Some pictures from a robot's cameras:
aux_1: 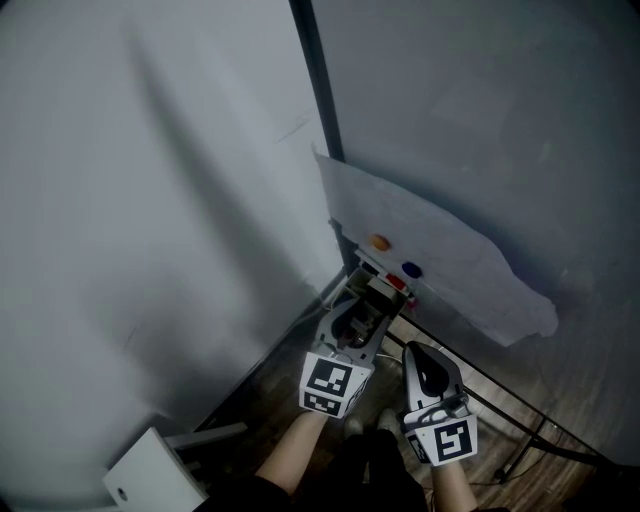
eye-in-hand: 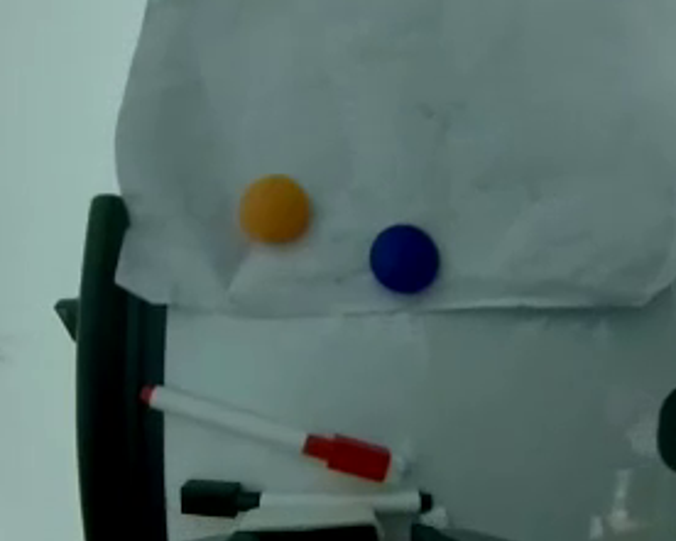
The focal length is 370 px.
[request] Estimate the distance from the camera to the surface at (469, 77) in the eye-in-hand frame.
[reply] Roughly 17.0 centimetres.
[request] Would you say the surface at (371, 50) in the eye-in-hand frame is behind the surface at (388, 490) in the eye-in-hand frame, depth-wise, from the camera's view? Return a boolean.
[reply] True
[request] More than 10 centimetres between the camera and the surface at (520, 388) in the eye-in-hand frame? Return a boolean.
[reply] True
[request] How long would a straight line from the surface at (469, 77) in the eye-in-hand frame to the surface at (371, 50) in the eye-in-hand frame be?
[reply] Roughly 4.8 centimetres.
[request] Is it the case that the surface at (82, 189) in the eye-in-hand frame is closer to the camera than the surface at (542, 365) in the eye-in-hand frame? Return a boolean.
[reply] False
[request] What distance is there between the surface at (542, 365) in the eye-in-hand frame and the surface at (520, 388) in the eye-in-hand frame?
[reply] Roughly 1.4 centimetres.
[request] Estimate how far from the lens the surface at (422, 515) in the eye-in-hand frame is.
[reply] Roughly 13.5 centimetres.
